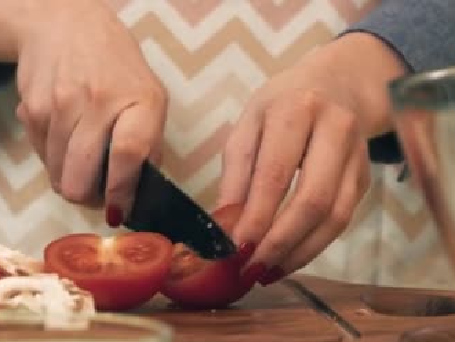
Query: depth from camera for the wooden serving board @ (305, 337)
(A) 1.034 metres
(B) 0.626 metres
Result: A
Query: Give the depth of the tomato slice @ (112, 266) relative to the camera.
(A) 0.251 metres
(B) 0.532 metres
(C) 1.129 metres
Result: C
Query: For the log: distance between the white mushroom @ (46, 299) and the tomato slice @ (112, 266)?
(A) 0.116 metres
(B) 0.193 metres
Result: A
